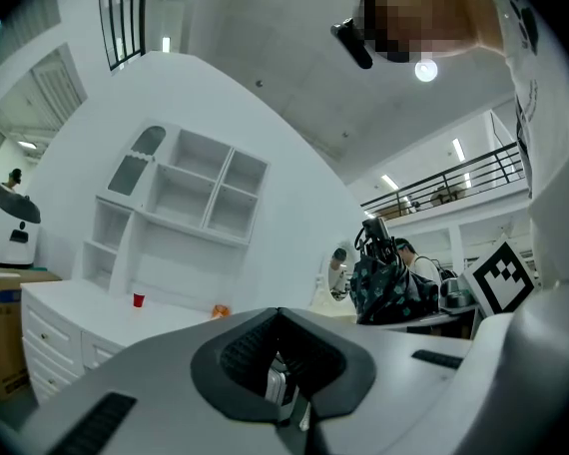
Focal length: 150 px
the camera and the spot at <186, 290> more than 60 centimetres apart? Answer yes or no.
yes

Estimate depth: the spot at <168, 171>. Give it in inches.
It's 32.6 inches away.

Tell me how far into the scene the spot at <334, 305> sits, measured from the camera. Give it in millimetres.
Close to 1389 millimetres.

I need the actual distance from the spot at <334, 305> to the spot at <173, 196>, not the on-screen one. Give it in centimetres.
Somewhere around 176.4 centimetres.

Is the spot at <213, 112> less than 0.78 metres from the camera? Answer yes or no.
no

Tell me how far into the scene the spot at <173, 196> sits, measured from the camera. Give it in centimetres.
Maybe 97.4 centimetres.

